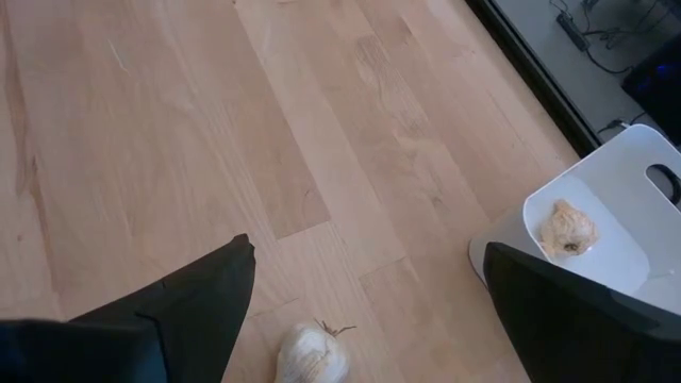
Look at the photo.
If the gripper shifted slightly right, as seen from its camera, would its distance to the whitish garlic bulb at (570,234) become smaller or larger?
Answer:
smaller
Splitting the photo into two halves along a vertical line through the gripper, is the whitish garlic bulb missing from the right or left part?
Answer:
left
